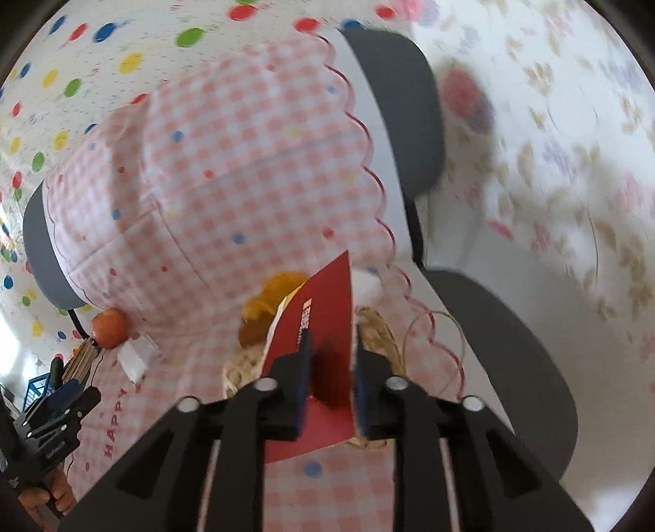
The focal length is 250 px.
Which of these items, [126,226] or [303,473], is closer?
[303,473]

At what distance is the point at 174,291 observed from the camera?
0.34 metres

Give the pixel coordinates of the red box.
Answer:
(317, 348)

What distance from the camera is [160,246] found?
0.965 ft

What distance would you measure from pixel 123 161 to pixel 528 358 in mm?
525

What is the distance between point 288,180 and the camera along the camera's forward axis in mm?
283

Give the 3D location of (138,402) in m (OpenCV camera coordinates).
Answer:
(-0.235, 0.157, 0.222)

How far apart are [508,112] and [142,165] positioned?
1.874 ft

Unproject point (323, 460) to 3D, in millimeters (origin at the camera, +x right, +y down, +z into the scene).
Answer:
(-3, 152, 169)

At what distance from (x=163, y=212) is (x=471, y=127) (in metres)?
0.56

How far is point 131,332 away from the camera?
36.2 cm

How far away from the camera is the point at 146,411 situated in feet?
0.69

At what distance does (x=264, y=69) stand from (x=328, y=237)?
0.790 ft

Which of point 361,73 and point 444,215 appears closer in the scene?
point 361,73

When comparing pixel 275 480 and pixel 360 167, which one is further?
pixel 360 167

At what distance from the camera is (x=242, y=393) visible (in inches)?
2.87

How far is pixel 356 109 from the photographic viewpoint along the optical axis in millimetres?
249

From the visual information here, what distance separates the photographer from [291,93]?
238 mm
